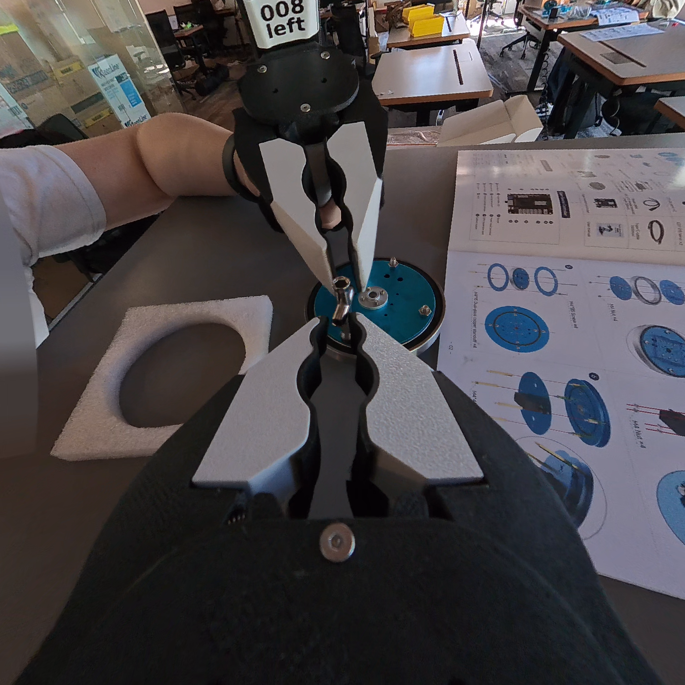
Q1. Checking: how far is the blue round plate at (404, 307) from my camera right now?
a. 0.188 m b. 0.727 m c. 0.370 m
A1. a

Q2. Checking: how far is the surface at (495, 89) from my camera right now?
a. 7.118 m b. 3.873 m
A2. b

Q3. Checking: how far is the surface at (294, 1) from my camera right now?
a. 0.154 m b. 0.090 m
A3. a

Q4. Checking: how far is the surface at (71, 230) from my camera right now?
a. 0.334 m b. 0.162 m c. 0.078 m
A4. a

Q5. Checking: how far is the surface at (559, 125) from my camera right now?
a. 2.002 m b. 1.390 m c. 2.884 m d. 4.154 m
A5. c

